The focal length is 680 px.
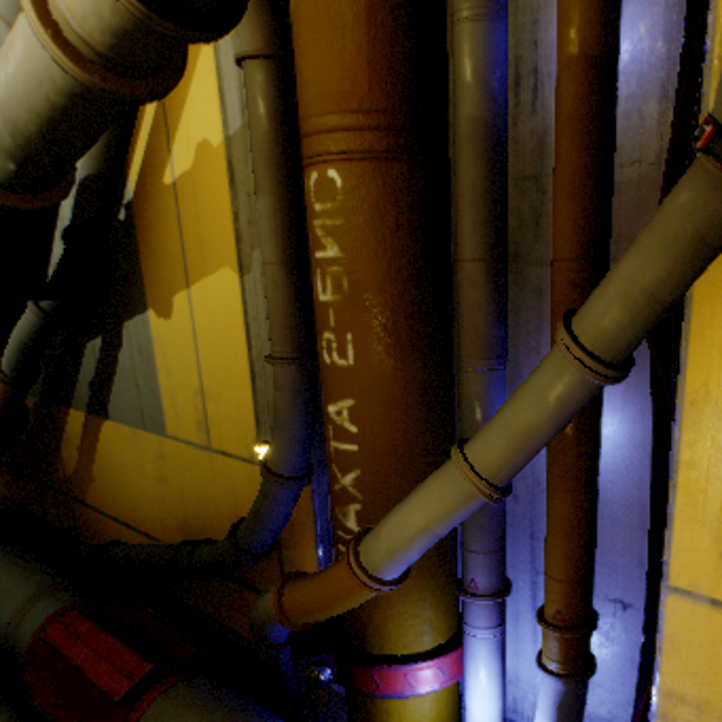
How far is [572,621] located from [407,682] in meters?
1.13

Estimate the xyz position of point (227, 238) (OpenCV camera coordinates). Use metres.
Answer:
(-0.82, -0.74, 4.71)

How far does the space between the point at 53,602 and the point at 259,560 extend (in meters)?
2.03

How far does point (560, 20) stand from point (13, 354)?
4.96m

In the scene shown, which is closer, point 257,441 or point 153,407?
point 257,441

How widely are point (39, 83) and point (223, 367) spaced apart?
2.05 metres

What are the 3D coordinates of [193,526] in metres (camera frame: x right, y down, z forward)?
(-1.37, 1.41, 5.76)

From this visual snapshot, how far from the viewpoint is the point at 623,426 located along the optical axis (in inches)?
125

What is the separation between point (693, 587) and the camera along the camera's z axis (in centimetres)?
253

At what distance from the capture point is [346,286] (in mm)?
3530

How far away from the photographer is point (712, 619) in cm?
247

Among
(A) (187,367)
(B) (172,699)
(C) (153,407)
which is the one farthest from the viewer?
(C) (153,407)

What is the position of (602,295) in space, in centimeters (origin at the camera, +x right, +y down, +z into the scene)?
(84, -22, 231)

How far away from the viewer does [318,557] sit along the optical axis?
4.50 metres

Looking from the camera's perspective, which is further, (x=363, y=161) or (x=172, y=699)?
(x=172, y=699)

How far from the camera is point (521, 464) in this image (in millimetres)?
2701

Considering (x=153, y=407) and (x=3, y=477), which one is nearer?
(x=153, y=407)

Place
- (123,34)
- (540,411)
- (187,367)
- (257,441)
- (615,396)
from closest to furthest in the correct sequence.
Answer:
(540,411) < (123,34) < (615,396) < (257,441) < (187,367)

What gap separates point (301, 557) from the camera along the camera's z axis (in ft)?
15.2

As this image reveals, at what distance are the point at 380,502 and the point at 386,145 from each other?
5.83 ft

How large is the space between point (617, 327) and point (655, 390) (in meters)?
0.87

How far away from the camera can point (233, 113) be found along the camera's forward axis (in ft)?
14.6

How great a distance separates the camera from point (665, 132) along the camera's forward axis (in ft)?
9.59
